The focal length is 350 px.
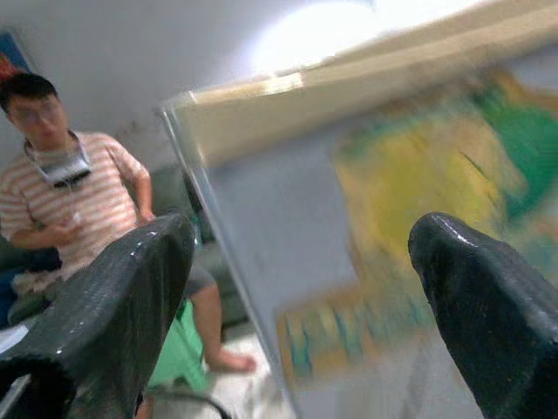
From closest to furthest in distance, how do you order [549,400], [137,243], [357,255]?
[549,400]
[137,243]
[357,255]

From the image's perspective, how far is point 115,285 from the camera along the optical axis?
0.063 metres

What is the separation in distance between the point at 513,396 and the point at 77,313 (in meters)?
0.077

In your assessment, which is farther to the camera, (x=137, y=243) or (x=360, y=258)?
(x=360, y=258)

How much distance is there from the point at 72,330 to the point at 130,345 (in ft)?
0.043

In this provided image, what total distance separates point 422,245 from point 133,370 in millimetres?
77

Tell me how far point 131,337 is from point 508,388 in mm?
70

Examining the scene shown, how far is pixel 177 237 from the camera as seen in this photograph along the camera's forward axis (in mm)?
90

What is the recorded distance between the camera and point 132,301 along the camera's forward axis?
0.213 feet

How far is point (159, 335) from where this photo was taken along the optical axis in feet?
0.266

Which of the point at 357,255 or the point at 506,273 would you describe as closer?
the point at 506,273

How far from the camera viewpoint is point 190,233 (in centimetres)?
10.2

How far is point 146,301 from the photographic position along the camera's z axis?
72mm

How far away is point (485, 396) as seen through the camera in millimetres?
71

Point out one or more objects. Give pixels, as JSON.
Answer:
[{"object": "person", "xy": [65, 196]}]

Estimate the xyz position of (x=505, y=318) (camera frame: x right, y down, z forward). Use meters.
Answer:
(0.041, 0.021, 0.063)

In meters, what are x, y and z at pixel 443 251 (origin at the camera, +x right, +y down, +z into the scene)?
(0.040, 0.011, 0.084)

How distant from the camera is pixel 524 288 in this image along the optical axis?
61 millimetres
